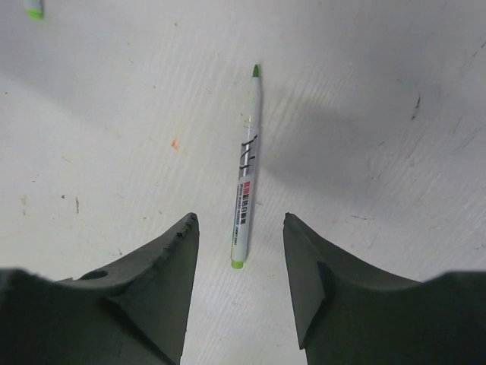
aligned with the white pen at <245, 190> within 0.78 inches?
No.
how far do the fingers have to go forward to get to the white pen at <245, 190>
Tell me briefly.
1.7 inches in the pointing direction.
